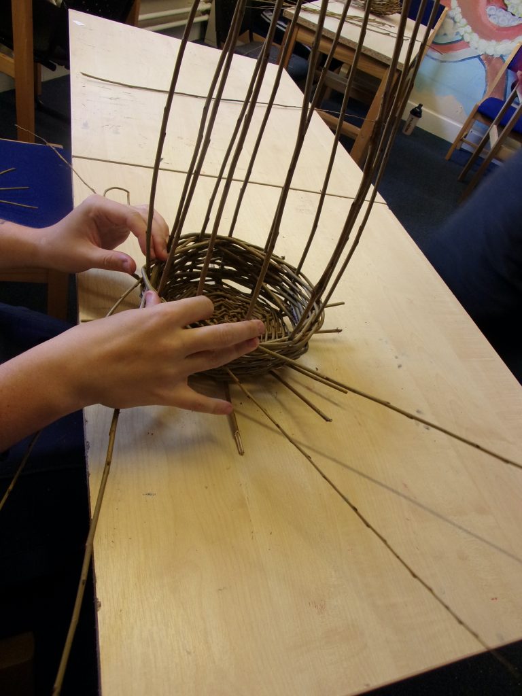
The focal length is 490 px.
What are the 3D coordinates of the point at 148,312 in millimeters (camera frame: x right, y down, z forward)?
(-114, -36, 496)

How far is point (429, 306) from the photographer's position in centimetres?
86

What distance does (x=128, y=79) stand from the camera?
1153mm

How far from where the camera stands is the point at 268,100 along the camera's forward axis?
129 cm

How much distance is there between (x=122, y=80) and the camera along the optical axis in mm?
1140

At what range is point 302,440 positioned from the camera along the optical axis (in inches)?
23.6

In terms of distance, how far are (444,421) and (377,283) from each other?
11.8 inches

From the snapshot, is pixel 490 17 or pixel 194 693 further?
pixel 490 17

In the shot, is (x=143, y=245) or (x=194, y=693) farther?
(x=143, y=245)

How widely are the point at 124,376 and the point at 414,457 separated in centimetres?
38

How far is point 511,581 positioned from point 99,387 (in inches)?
19.4

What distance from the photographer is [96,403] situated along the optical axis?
0.51 meters

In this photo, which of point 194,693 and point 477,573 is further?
point 477,573

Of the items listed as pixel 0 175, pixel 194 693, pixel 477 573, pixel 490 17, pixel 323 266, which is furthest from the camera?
pixel 490 17

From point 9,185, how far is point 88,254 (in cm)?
52

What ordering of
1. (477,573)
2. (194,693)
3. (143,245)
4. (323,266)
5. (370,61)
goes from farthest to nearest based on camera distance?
(370,61) → (323,266) → (143,245) → (477,573) → (194,693)

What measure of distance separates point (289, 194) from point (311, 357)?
0.45m

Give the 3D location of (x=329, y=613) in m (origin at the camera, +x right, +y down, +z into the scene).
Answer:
(0.06, 0.25, 0.46)

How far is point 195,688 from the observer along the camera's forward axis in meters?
0.39

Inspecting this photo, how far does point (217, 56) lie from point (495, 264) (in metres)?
1.00

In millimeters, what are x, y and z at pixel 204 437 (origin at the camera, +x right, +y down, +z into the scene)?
(-65, 104, 567)

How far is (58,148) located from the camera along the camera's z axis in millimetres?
1161

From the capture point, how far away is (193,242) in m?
0.69
